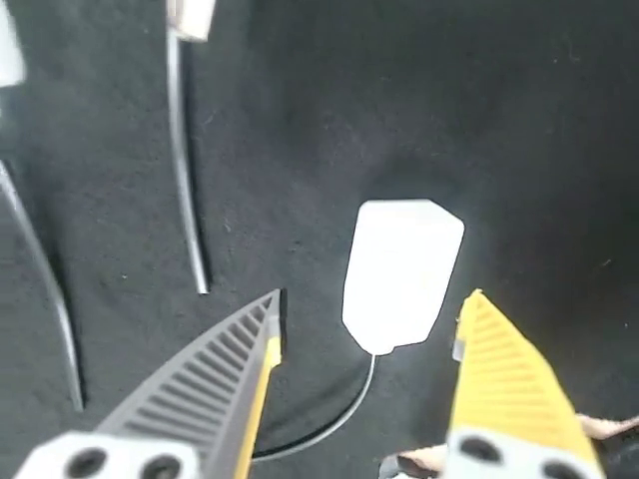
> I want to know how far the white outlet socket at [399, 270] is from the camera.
5.3 inches.
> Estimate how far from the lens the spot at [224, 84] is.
5.4 inches.
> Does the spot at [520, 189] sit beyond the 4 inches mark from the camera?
Yes.
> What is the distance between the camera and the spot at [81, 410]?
7.8 inches.
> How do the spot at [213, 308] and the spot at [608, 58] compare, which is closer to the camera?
The spot at [608, 58].
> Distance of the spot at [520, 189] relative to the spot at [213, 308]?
4.7 inches.
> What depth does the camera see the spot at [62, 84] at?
5.4 inches.
